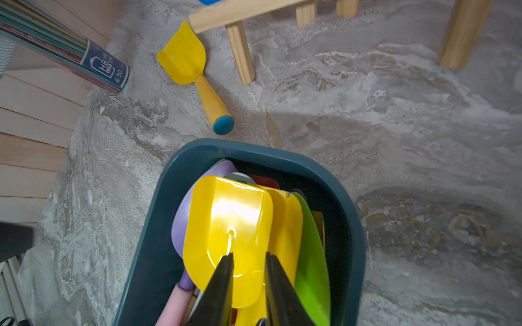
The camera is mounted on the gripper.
Would driving the gripper straight ahead miss the top yellow shovel @ (225,225) by a margin greater than 1cm?
A: No
B: Yes

B

The green blade @ (311,254) is the target. Which way does the top yellow shovel @ (225,225) have to move in the image to reach it, right or left?
A: right
B: left

A

